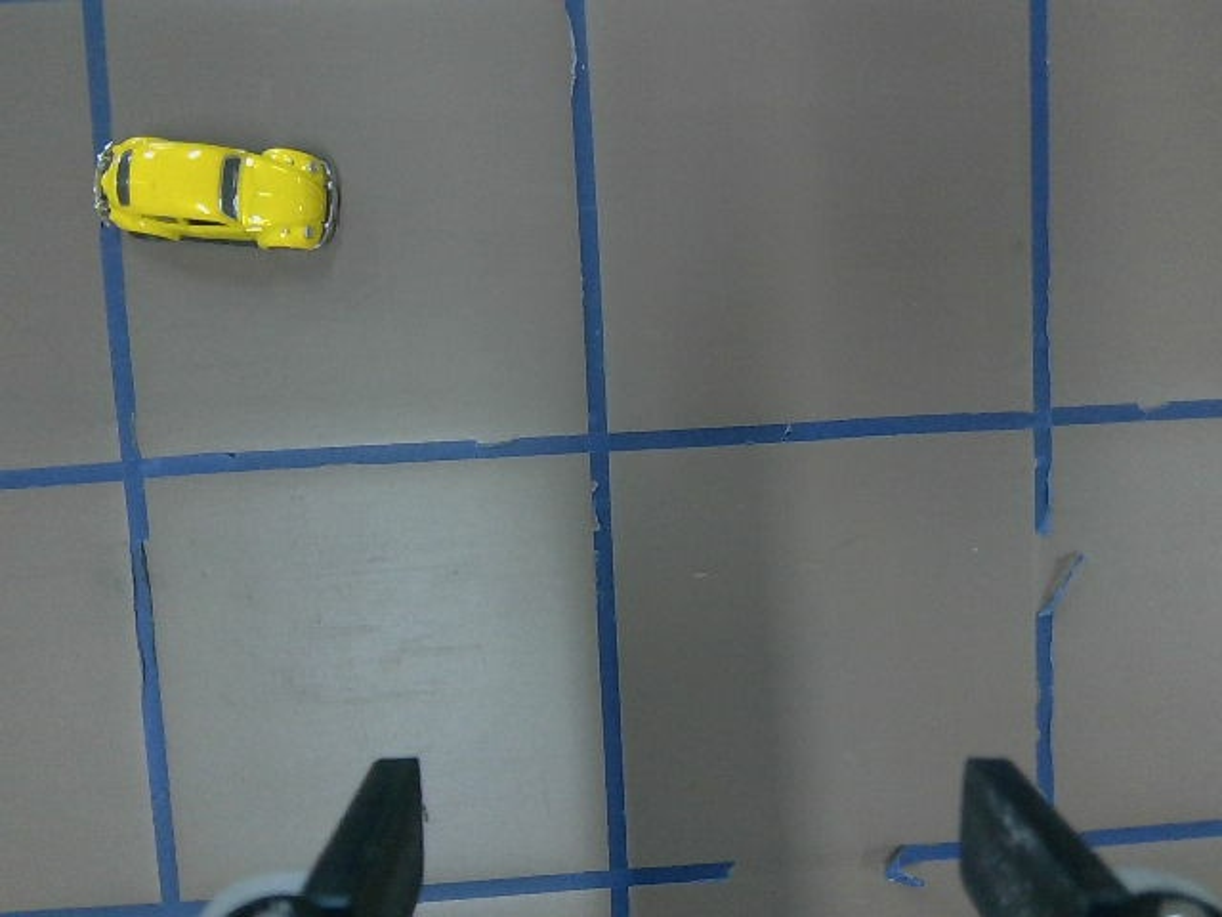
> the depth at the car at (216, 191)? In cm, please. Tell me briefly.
The car at (216, 191) has a depth from the camera of 42.5 centimeters.
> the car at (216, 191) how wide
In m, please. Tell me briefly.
In reality, the car at (216, 191) is 0.046 meters wide.
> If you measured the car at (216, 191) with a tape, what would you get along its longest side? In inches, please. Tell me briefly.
At full length, the car at (216, 191) measures close to 4.5 inches.
